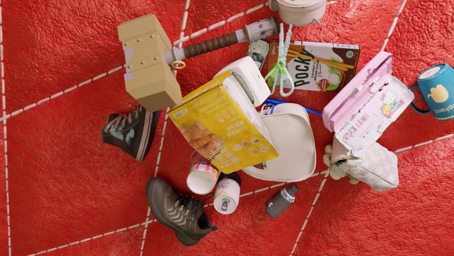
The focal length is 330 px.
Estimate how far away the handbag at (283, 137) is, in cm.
79.5
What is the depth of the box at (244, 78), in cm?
73.4
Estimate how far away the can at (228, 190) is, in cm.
84.3
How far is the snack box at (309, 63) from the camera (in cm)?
72.3
